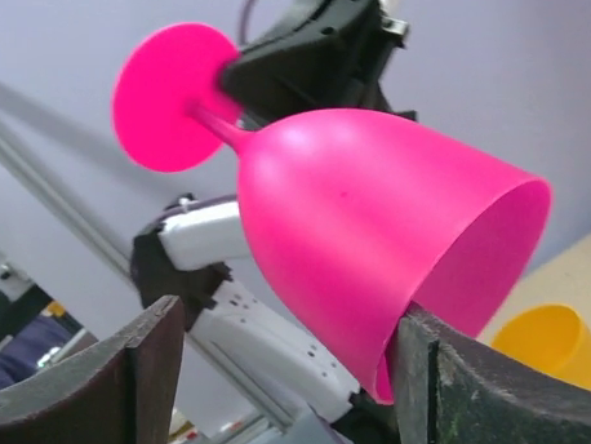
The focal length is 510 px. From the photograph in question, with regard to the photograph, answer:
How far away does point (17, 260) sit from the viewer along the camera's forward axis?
1066mm

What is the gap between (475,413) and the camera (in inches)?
3.02

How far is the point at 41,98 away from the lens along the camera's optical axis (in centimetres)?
82.9

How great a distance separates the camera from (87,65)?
31.60 inches

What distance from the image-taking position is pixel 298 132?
0.16m

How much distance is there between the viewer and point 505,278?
183mm

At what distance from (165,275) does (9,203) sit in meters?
0.69

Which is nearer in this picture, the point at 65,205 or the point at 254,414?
the point at 65,205

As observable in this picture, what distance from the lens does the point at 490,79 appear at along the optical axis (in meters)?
0.74

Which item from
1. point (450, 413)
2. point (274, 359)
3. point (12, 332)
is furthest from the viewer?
point (12, 332)

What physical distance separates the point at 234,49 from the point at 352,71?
3.18 inches

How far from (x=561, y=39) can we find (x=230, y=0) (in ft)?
1.56

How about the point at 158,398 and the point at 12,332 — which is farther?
the point at 12,332

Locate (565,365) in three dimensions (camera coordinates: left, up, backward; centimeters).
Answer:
(-20.0, -10.6, -37.2)

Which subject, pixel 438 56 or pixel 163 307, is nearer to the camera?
pixel 163 307

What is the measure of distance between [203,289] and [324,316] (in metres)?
0.41

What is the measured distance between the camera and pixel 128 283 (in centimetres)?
90.6

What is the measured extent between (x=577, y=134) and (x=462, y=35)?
226 millimetres

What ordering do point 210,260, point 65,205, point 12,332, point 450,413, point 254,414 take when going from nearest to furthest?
1. point 450,413
2. point 210,260
3. point 65,205
4. point 254,414
5. point 12,332

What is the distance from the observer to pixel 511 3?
713 mm

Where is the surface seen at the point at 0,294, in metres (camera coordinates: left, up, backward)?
(0.795, -0.196, -1.328)

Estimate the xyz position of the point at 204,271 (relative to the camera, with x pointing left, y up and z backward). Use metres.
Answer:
(0.100, -0.055, -0.551)

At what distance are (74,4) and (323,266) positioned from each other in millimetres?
804
